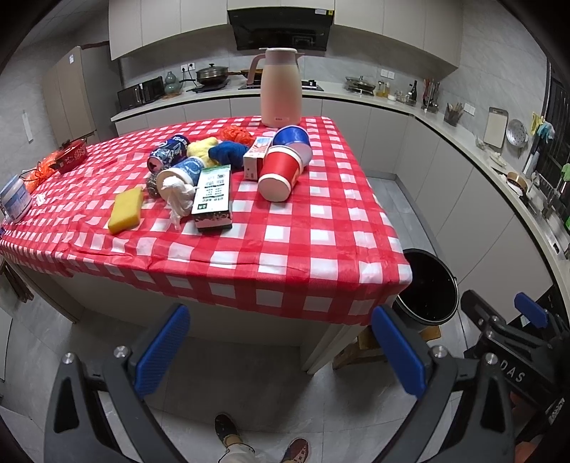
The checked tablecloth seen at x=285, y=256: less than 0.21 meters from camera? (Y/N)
N.
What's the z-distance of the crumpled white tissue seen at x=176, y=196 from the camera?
29.5 centimeters.
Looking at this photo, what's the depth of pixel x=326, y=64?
162.6 centimeters.
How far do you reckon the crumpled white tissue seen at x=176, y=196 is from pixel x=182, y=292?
14.3 centimeters.
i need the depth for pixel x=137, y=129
165.4 centimeters.
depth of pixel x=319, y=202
35.5 centimeters.
